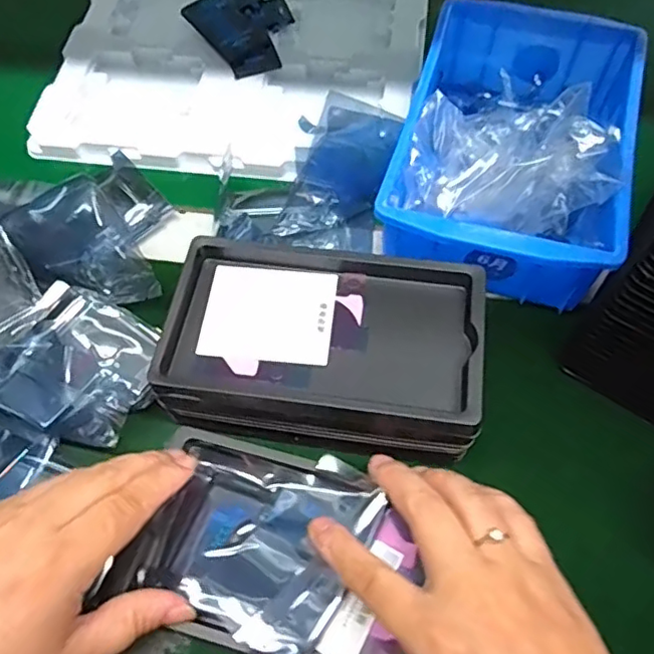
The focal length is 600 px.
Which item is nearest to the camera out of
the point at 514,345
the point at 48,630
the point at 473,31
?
the point at 48,630

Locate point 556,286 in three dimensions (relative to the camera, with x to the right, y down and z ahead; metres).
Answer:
(0.130, -0.023, 0.342)

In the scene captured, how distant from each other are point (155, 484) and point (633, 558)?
0.238 m

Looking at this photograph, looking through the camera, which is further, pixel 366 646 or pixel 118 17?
pixel 118 17

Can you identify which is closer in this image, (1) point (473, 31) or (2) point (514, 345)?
(2) point (514, 345)

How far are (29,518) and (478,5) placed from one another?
410 millimetres

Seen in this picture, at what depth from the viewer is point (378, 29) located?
489 mm

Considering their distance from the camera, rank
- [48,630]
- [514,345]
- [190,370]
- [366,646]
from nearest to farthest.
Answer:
[48,630] < [366,646] < [190,370] < [514,345]

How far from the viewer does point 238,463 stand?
310mm

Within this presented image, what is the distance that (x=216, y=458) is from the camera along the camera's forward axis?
1.021 feet

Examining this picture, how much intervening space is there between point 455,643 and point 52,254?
0.313 m

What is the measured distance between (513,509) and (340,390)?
96 mm

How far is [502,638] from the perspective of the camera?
0.219m

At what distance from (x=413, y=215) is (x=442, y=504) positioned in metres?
0.156

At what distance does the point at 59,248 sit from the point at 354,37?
0.288 metres

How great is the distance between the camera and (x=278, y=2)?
49.6 centimetres

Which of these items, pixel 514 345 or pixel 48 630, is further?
pixel 514 345

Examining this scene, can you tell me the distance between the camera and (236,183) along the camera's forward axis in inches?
16.42

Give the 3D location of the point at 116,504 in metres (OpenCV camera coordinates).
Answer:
(-0.087, 0.073, 0.242)

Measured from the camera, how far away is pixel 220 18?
47.7 cm

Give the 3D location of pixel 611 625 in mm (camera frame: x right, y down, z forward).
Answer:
(136, 143, 286)

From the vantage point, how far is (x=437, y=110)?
1.183 ft

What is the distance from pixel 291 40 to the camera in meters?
0.489
